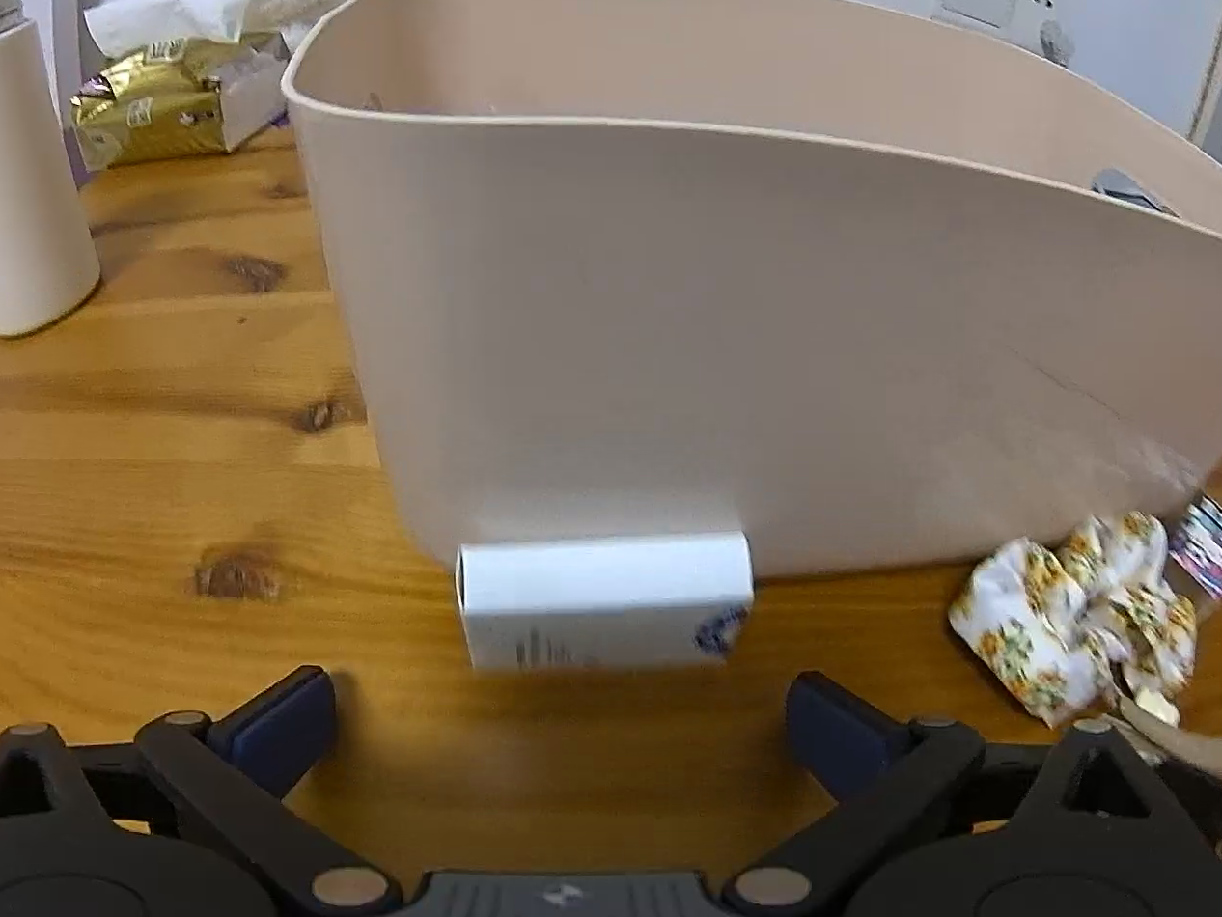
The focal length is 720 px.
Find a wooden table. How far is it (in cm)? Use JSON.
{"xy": [80, 493], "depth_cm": 19.2}
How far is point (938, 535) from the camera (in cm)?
15.9
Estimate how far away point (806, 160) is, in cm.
8.1
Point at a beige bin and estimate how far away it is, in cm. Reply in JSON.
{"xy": [756, 310], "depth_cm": 10.2}
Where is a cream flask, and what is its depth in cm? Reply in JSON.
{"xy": [8, 180], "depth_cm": 20.4}
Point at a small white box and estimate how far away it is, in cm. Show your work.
Position in the image: (606, 604)
Edges: (458, 611), (753, 596)
Span in pixels = √((753 − 458)² + (611 − 596)²) = 295 px
Actual span ≈ 5.9 cm
Depth = focal length × actual span ÷ span in pixels = 720 × 5.9 ÷ 295 = 14.4 cm
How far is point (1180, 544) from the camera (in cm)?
16.5
